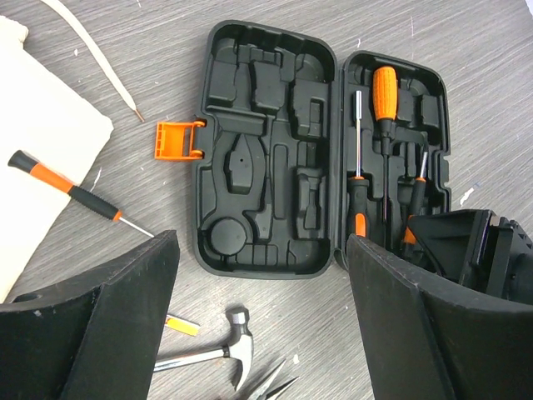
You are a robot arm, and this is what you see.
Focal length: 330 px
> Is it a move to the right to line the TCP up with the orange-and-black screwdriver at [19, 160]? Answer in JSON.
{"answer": false}
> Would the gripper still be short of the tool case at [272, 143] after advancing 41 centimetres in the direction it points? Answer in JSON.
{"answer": false}
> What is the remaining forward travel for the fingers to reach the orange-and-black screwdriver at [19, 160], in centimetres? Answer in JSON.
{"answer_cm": 11.0}
